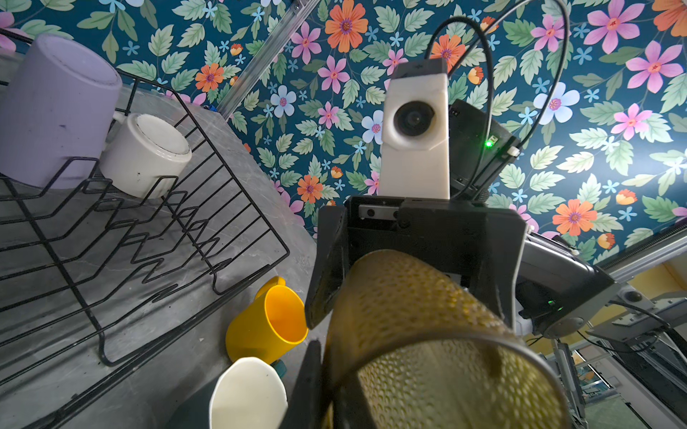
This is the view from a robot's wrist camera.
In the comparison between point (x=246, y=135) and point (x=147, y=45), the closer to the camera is point (x=147, y=45).
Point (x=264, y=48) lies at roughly 71.4 cm from the camera.
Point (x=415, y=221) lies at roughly 16.6 cm from the camera.
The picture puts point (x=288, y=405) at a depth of 6.4 cm.
